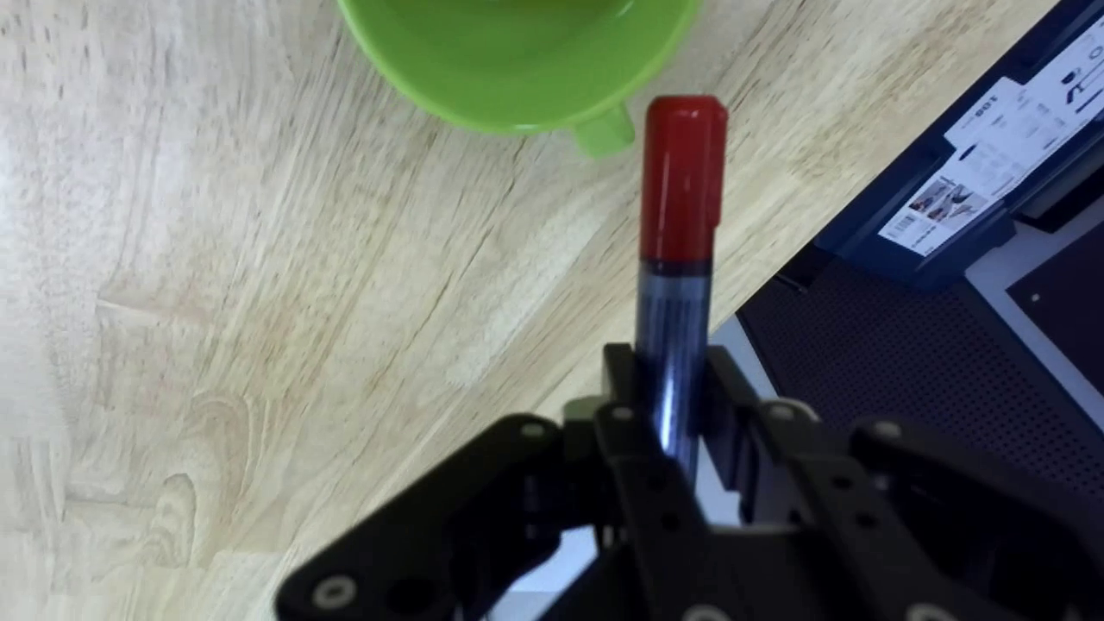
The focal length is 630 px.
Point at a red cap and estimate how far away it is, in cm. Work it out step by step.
Location: (687, 119)
Endpoints: (677, 260), (688, 96)
Span in pixels = √((688 - 677)² + (260 - 96)²) = 164 px
Real span ≈ 3.7 cm
Distance = focal length · real span / span in pixels = 630 · 3.7 / 164 = 14.2 cm
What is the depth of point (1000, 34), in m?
0.286
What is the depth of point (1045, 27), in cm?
54.6
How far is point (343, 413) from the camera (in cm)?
39.9
